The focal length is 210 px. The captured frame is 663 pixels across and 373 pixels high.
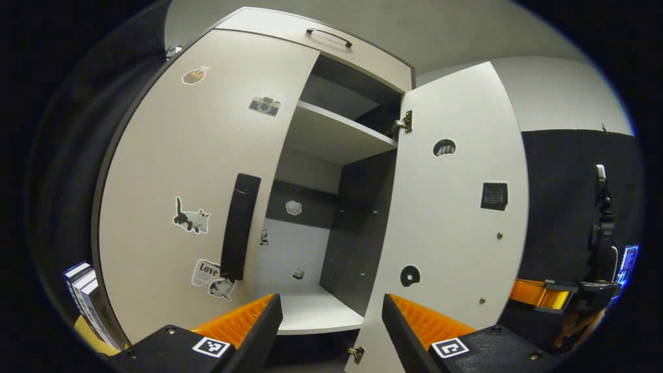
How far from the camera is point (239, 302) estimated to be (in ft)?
0.754

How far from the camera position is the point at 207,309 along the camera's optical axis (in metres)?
0.204

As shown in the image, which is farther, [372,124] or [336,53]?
[372,124]

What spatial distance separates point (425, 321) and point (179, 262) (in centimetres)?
27.9

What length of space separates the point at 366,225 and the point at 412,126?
11.18 inches

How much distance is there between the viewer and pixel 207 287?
0.212m

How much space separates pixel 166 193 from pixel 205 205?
60 mm

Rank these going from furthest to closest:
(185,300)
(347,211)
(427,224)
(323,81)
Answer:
1. (347,211)
2. (323,81)
3. (427,224)
4. (185,300)

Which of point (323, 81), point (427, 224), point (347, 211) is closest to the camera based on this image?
point (427, 224)

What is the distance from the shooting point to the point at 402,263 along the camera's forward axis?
328mm

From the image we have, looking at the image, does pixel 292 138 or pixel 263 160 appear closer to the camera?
pixel 263 160

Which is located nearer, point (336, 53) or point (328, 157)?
point (336, 53)

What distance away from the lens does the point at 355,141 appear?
0.477 meters

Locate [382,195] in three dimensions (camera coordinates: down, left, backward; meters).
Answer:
(0.024, -0.117, -0.472)

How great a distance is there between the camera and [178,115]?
22.3 centimetres

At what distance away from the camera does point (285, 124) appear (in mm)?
299

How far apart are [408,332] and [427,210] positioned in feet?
0.884

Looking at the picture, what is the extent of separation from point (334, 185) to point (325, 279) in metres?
0.348

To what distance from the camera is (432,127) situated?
1.136 ft

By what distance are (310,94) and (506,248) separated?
594 mm

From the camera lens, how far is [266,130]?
0.932 ft

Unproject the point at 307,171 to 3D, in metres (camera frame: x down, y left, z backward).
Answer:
(-0.056, 0.075, -0.654)

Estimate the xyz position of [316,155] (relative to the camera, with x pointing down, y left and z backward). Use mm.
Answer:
(-110, 47, -641)
